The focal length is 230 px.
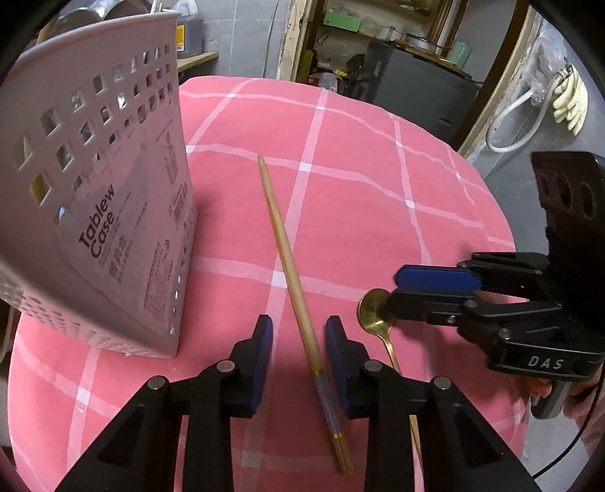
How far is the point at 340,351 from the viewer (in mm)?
91

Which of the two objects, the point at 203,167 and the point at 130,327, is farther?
the point at 203,167

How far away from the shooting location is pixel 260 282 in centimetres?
13.0

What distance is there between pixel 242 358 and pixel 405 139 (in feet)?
1.000

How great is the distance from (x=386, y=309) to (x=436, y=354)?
5.1 centimetres

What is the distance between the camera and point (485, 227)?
20.6 cm

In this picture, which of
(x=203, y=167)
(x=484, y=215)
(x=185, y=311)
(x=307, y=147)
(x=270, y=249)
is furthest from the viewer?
(x=484, y=215)

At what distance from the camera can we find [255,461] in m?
0.082

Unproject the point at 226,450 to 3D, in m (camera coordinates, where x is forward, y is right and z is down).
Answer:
(0.047, -0.020, 0.052)

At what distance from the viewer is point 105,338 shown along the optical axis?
5.6cm

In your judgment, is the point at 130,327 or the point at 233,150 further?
the point at 233,150

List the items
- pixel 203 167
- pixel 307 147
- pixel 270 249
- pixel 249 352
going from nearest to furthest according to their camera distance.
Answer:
pixel 249 352, pixel 270 249, pixel 203 167, pixel 307 147

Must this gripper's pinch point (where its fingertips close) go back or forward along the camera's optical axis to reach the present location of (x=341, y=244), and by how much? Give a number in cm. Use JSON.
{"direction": "forward", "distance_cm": 2.3}

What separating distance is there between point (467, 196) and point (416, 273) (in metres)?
0.187

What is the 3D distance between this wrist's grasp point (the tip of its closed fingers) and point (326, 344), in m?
0.022

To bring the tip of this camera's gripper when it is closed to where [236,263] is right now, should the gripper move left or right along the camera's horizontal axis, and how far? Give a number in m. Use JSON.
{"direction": "left", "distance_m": 0.037}

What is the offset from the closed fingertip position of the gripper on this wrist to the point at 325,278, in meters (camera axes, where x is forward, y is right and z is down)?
(0.009, 0.016, -0.026)

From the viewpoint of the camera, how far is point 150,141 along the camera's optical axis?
61mm

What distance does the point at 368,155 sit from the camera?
206mm

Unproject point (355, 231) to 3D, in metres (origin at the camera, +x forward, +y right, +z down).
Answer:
(0.162, 0.040, -0.023)

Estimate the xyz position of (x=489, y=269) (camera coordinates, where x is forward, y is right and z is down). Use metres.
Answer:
(0.124, 0.136, 0.004)

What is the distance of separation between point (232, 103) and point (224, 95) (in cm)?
2.5

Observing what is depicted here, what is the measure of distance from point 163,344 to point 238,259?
66 millimetres

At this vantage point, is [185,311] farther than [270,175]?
No

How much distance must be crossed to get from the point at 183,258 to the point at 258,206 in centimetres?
6.4

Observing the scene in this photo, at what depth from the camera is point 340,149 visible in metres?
0.198

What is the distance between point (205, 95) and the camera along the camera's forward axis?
0.683ft
